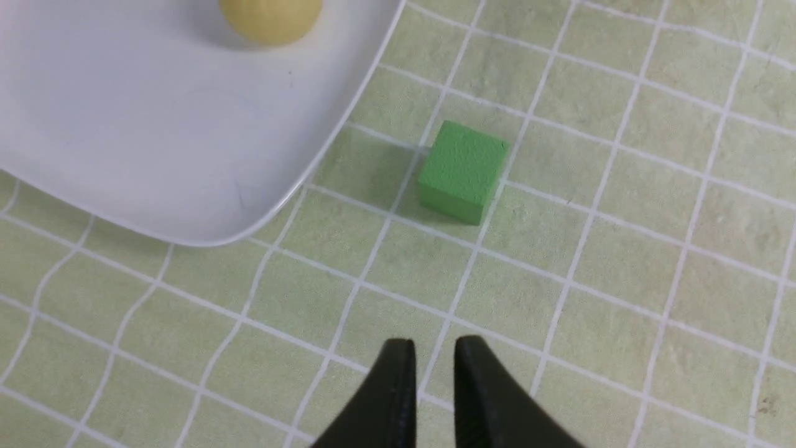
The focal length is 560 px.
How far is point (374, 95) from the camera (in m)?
0.315
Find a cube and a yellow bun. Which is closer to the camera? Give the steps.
Cube: pixel (460, 175), depth ≈ 26.3 cm
Yellow bun: pixel (272, 22), depth ≈ 29.5 cm
Comparison: 26.3 < 29.5
Answer: cube
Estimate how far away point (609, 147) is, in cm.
30.2
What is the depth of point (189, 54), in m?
0.324
